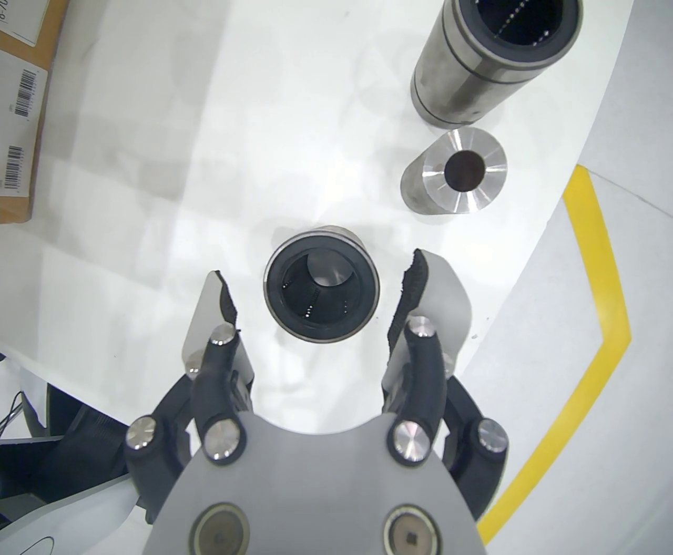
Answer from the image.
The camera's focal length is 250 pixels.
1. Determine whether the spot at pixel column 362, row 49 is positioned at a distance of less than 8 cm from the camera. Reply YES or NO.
NO
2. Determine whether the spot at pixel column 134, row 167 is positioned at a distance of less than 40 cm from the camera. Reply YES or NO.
YES
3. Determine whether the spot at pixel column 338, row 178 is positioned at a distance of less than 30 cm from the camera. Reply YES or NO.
YES
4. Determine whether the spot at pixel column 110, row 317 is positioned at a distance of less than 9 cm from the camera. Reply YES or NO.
NO
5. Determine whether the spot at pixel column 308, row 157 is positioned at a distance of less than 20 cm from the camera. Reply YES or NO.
YES
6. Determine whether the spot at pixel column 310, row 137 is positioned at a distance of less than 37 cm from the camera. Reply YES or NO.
YES
